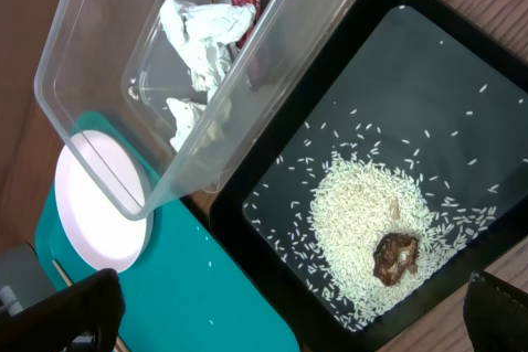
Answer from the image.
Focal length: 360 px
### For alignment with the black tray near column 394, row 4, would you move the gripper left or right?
Right

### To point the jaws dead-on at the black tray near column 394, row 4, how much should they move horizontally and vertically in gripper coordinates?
Right by 7.8 cm, up by 6.5 cm

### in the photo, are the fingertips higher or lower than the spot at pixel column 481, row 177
Lower

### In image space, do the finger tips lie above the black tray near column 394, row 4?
No

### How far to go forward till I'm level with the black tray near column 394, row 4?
22.8 cm

